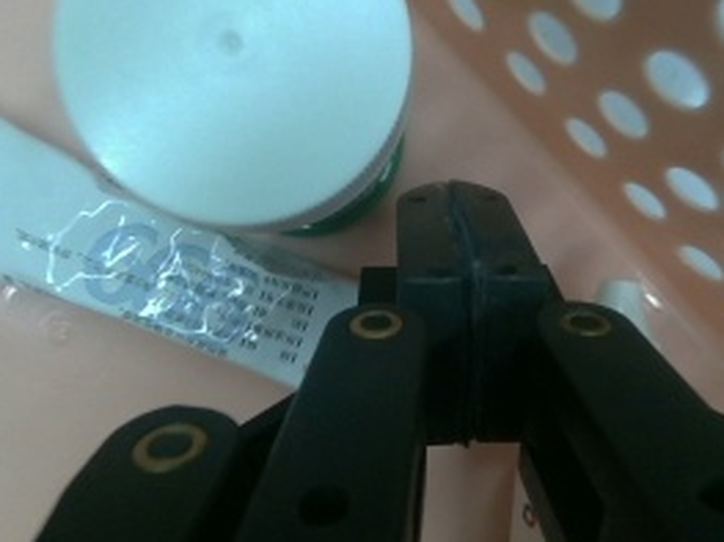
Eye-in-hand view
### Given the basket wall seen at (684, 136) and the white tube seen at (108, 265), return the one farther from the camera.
the white tube

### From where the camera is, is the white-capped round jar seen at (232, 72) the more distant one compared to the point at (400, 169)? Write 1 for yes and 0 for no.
0

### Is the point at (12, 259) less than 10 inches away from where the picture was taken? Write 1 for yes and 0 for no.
1

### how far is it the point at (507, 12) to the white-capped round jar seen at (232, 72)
4.6 centimetres

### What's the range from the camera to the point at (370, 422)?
6.0 centimetres

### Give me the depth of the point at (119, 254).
12.4 centimetres

